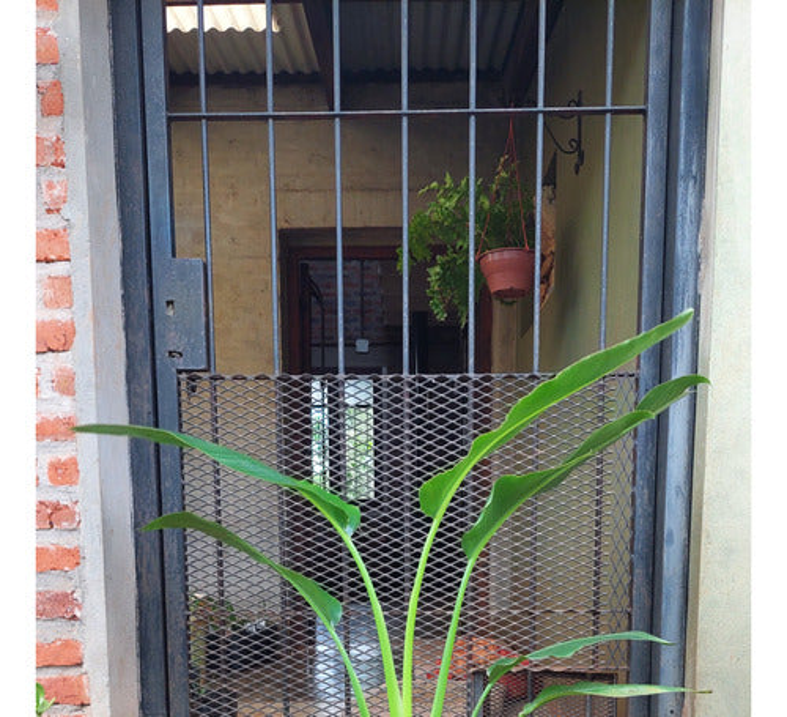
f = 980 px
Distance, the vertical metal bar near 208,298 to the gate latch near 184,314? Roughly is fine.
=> 6 cm
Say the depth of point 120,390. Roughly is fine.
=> 183 cm
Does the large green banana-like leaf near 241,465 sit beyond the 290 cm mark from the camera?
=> no
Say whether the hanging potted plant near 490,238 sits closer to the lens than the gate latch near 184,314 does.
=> no
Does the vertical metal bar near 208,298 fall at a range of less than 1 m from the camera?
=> no
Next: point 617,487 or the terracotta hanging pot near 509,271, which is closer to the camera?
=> point 617,487
